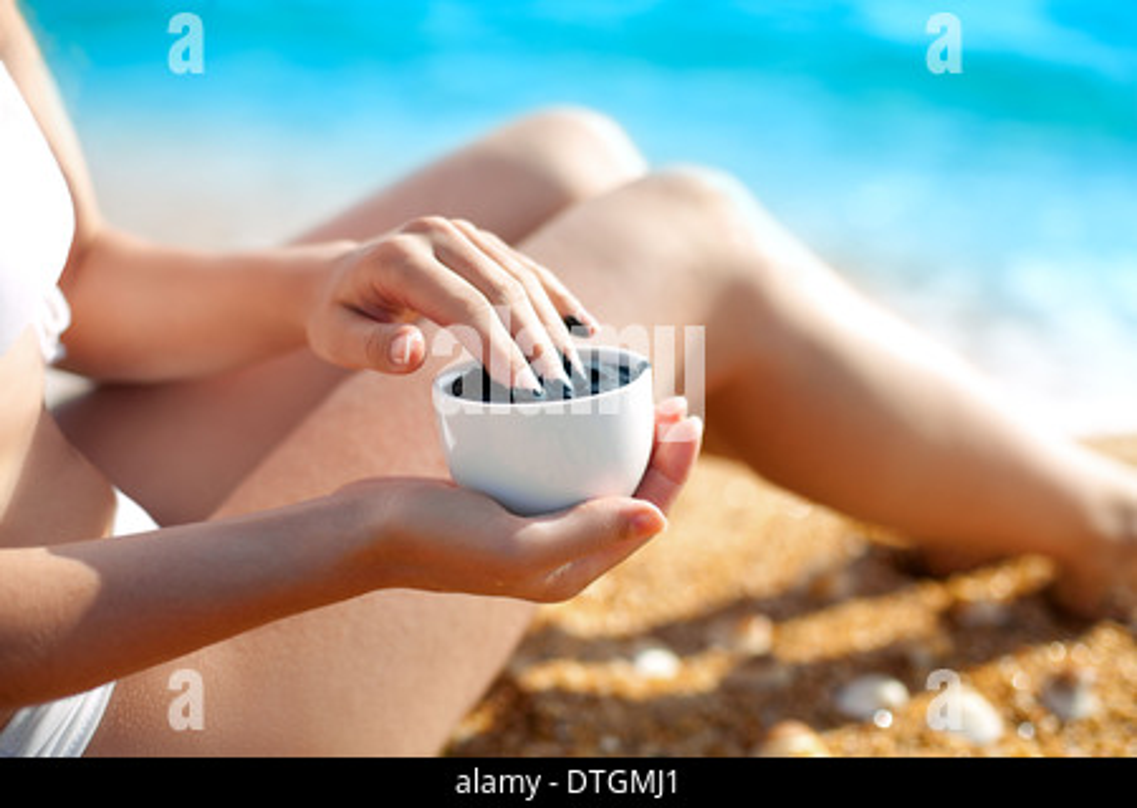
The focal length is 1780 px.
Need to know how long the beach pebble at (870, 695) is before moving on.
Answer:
4.3 centimeters
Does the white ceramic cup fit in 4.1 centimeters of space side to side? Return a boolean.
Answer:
false
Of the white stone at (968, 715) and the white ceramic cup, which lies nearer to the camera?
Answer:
the white ceramic cup
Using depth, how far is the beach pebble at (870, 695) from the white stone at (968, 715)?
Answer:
6.2 centimeters
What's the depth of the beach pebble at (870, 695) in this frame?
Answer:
109.9 centimeters
